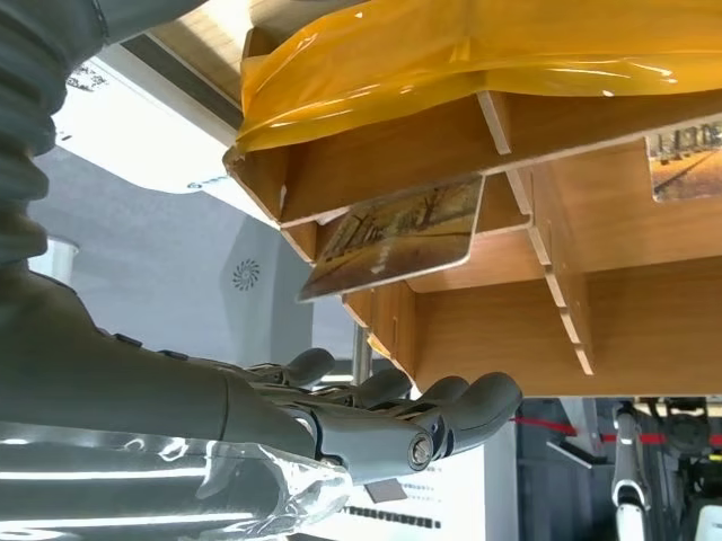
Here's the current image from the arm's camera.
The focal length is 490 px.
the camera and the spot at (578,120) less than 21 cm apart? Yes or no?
Yes
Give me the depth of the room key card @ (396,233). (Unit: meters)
0.152 m
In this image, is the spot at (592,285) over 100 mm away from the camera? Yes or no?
Yes
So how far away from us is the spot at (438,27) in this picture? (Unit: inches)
5.9 in
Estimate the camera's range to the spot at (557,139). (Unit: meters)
0.145 m
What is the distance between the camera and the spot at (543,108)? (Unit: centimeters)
15.1 cm
